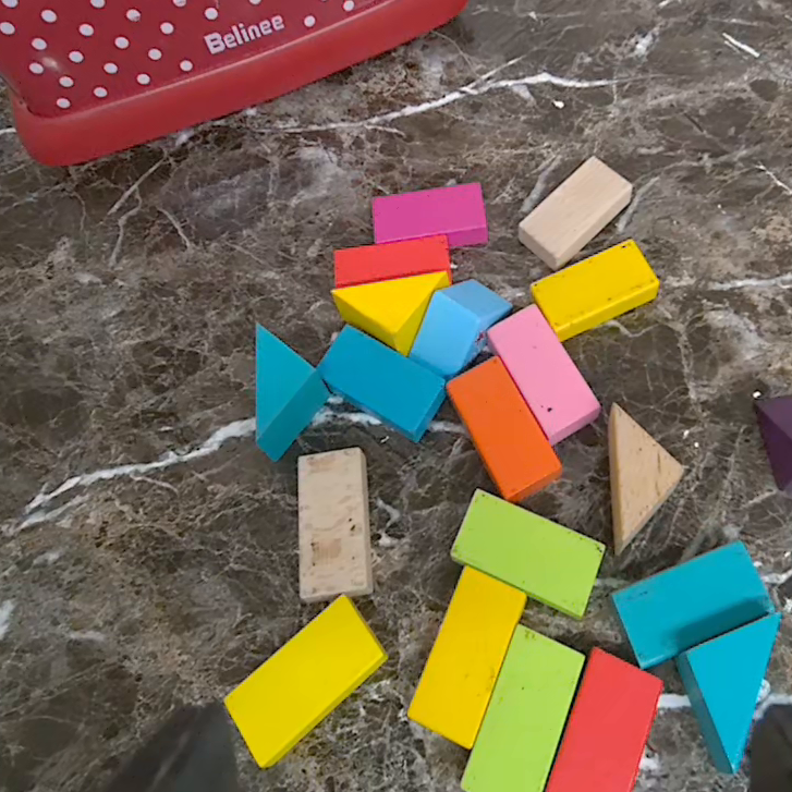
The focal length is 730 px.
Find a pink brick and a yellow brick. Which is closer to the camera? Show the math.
Pink brick: at (559, 397), depth ≈ 34.2 cm
Yellow brick: at (333, 655), depth ≈ 30.0 cm
Depths: 30.0 < 34.2
Answer: yellow brick
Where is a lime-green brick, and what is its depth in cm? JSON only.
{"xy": [537, 678], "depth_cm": 29.0}
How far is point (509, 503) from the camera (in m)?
0.320
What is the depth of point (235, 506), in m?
0.344
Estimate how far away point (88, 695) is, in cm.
31.3
